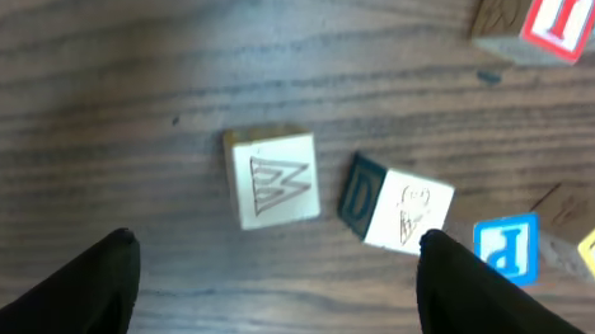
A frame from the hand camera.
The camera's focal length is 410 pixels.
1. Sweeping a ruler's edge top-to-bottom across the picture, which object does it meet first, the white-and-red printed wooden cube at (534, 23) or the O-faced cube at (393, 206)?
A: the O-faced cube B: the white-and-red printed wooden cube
B
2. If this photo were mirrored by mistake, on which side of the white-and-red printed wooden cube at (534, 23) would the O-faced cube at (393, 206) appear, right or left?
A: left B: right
B
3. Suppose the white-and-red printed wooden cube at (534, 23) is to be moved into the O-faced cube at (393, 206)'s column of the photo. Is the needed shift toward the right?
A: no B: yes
A
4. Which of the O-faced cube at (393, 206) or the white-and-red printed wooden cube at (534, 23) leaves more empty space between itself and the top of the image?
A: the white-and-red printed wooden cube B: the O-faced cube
B
